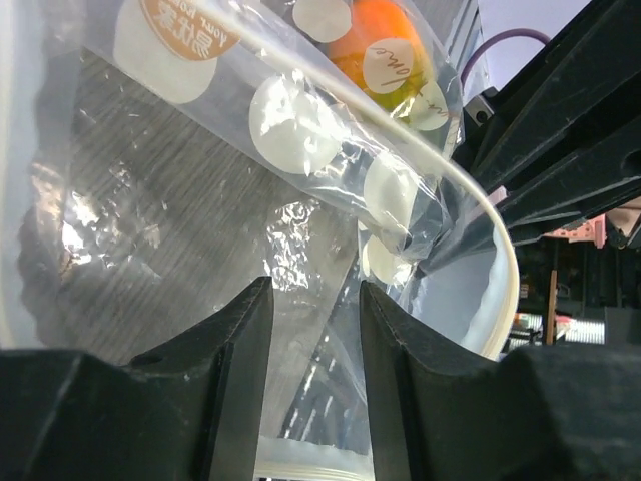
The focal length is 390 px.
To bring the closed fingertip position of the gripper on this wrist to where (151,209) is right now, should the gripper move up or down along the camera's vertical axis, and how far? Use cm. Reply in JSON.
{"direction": "up", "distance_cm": 2.9}

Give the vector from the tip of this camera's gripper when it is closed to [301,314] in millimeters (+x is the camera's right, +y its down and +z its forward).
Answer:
(-8, 23, 72)

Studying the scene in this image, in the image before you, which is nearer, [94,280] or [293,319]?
[94,280]

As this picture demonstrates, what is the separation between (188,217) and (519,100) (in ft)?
0.440

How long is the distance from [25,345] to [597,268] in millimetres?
4238

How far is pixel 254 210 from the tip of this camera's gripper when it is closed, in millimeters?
58

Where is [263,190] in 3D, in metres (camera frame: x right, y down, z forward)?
(-0.028, -0.025, 0.193)

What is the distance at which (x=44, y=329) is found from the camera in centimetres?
11.4

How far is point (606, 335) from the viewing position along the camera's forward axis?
3006 millimetres

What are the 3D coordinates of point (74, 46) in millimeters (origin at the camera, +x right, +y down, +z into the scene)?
(-76, -60, 120)

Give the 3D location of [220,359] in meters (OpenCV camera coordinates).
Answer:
(-0.019, 0.023, 0.076)

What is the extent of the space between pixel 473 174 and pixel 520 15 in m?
0.564

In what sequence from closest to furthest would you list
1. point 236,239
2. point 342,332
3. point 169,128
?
point 169,128 → point 236,239 → point 342,332

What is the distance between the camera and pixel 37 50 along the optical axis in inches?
4.40

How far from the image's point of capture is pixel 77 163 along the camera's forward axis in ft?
0.398

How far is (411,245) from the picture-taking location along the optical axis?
0.140 m

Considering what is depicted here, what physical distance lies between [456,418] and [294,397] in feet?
0.590

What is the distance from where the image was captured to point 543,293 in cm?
374.5

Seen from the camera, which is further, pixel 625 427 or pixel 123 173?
pixel 123 173

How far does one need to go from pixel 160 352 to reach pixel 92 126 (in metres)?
0.086

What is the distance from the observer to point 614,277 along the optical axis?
3371mm

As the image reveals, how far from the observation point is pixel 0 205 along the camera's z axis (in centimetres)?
10.5

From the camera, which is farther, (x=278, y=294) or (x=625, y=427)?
(x=278, y=294)

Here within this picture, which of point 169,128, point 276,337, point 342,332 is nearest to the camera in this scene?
point 169,128

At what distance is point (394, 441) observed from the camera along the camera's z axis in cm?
8.0

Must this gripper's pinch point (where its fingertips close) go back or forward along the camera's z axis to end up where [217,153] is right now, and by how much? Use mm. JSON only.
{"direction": "forward", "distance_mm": 19}
